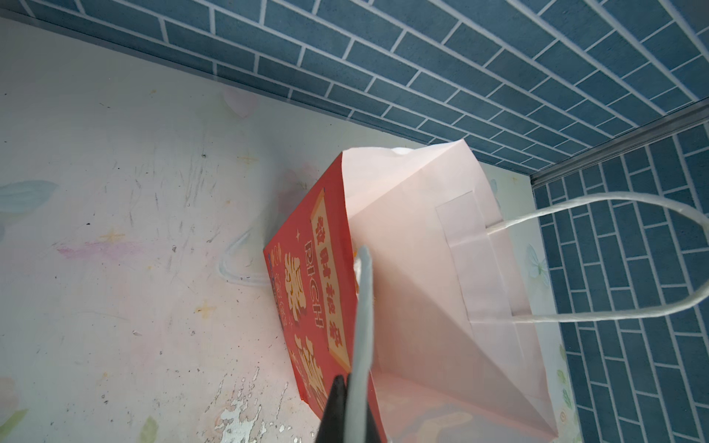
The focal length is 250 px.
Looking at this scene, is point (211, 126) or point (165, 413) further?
point (211, 126)

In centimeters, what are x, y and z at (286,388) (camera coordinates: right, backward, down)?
(-8.4, -35.0, 19.3)

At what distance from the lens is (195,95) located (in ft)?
1.241

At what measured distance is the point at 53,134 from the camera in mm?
303

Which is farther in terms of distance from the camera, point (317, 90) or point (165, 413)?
point (317, 90)

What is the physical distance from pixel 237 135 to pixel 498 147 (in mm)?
618

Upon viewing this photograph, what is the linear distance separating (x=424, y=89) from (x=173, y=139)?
0.419 metres

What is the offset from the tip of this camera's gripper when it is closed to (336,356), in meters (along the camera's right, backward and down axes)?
(-0.005, -0.066, 0.018)

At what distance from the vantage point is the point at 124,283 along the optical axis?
11.85 inches

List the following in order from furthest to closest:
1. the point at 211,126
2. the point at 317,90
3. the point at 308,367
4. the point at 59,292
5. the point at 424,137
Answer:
the point at 424,137 → the point at 317,90 → the point at 211,126 → the point at 59,292 → the point at 308,367

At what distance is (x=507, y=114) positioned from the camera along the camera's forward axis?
20.60 inches

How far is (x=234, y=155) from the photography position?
0.386 m

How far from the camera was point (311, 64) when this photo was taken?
0.396m

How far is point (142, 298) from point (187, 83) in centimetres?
29.8

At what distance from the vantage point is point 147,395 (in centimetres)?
28.8

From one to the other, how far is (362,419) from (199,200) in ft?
1.207

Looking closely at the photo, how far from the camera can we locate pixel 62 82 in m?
0.318

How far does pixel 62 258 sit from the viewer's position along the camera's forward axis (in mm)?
283

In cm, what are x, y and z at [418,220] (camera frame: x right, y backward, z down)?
(7.1, -24.2, -1.8)

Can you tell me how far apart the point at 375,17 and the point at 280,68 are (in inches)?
6.41

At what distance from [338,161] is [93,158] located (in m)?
0.363

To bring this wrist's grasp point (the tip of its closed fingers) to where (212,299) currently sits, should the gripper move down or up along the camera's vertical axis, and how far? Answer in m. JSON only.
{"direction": "down", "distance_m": 0.023}

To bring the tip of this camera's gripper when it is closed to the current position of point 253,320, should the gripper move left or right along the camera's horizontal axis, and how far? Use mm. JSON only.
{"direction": "left", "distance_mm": 129}

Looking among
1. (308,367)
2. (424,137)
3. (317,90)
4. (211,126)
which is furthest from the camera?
(424,137)

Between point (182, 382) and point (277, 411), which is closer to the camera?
point (182, 382)

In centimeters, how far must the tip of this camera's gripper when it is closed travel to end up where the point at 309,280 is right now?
10.4

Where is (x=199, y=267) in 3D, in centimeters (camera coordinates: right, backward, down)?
(-19.7, -33.7, 3.3)
